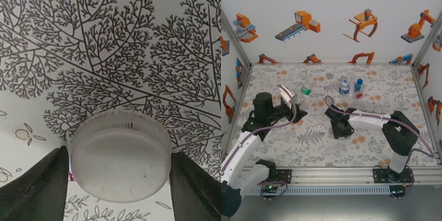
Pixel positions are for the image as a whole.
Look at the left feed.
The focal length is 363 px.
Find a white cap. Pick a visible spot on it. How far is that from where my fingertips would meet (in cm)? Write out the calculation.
Where the fingertips would meet: pixel (118, 157), depth ~ 14.9 cm
White cap: pixel (121, 153), depth ~ 13.4 cm
Forward = object depth - fingertip depth = 13.4 - 14.9 = -1.5 cm
Right of the fingertips ~ 0.1 cm
Down from the fingertips ~ -0.3 cm
Distance = sqrt(forward**2 + right**2 + down**2) = sqrt((-1.5)**2 + 0.1**2 + (-0.3)**2) = 1.5 cm
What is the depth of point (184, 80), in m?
0.130
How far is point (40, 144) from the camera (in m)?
0.150
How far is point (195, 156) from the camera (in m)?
0.151
